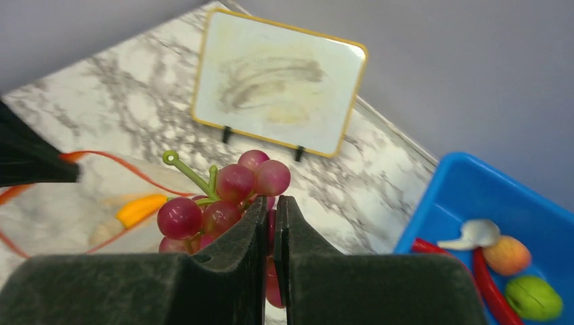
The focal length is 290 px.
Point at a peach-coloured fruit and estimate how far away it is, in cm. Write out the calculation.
Position in the image: (507, 255)
Edge pixels: (491, 267), (523, 245)
Size in pixels = √((523 − 491)² + (267 − 245)²) = 39 px
Real size ≈ 6.2 cm
Depth = focal length × real size / size in pixels = 290 × 6.2 / 39 = 46.1 cm
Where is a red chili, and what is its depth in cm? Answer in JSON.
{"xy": [481, 267], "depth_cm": 49.3}
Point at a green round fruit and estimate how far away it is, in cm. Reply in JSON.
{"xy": [533, 298], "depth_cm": 44.1}
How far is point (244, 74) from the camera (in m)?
0.543
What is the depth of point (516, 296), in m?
0.456
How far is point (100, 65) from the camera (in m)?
0.651
